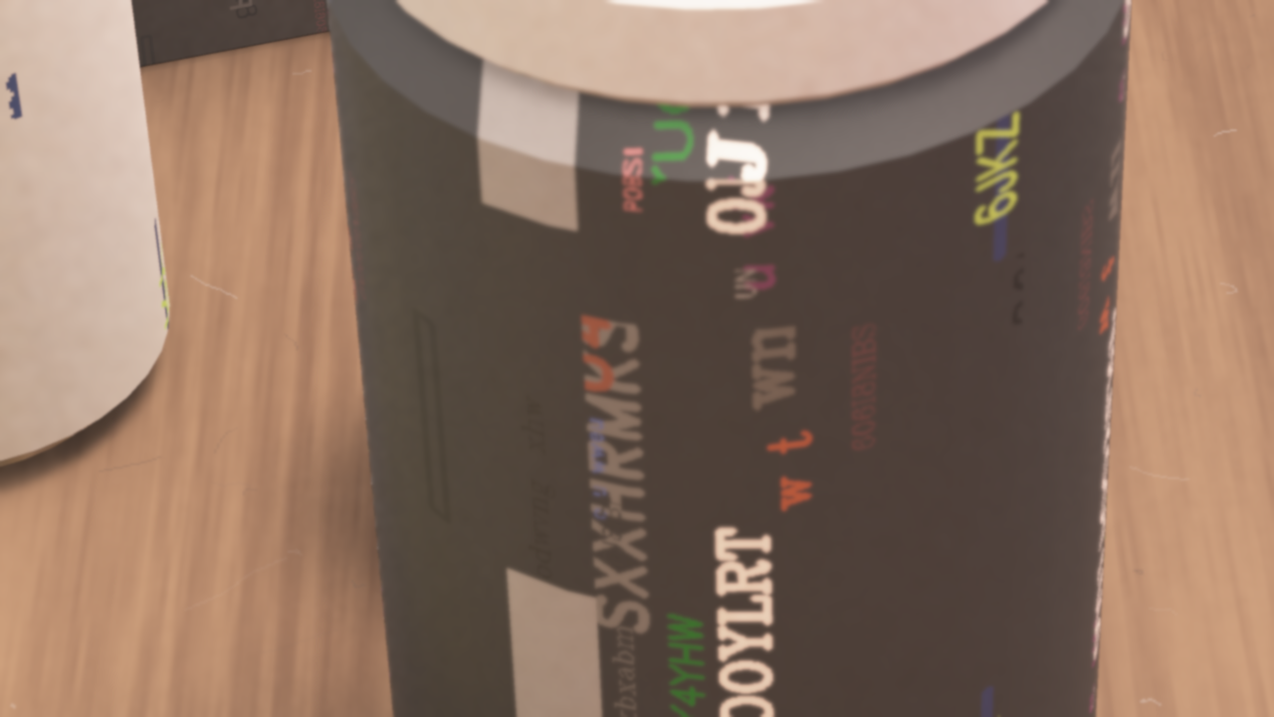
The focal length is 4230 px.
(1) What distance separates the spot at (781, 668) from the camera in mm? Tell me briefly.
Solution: 456 mm.
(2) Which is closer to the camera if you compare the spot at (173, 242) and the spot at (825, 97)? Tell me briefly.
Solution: The spot at (825, 97).
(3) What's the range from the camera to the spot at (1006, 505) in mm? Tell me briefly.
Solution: Depth: 456 mm.
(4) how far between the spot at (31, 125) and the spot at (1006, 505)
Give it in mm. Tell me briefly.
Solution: Around 162 mm.
